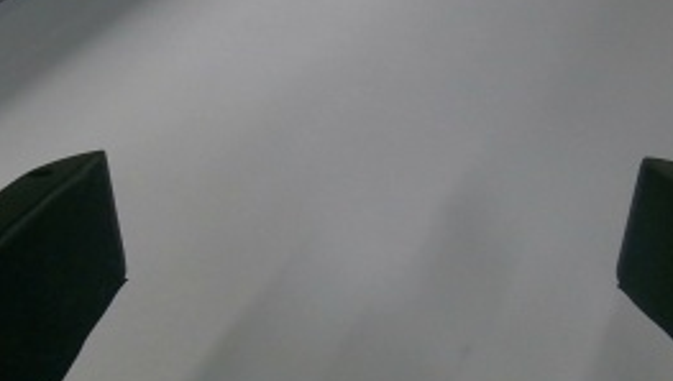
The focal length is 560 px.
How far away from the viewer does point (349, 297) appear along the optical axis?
0.14 meters

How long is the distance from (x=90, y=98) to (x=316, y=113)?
7.1 cm

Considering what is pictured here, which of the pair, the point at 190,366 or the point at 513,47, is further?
the point at 513,47

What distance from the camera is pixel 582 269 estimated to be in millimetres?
144

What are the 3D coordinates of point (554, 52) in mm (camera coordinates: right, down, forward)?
(72, -46, 184)

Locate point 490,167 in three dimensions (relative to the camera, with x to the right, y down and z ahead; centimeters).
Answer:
(4.4, -0.7, 16.0)

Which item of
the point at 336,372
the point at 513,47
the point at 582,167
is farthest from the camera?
the point at 513,47

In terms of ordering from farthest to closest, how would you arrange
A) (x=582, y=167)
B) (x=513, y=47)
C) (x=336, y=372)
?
(x=513, y=47)
(x=582, y=167)
(x=336, y=372)

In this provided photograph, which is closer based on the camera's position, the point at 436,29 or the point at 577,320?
the point at 577,320

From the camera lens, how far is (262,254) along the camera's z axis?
14.6 centimetres

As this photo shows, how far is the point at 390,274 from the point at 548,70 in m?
0.09

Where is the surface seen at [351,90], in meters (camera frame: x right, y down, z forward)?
(0.005, -0.031, 0.175)

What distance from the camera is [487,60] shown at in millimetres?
182

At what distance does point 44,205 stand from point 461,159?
114 millimetres

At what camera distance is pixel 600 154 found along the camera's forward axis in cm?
16.3

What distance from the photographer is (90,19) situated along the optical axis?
19.2cm

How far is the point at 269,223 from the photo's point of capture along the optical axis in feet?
0.49

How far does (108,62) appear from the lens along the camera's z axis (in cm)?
18.1

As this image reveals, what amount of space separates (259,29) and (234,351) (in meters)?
0.11

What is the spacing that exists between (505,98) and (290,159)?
0.230 feet

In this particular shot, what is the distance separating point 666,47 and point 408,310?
0.13m

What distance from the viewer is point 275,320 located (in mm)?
136
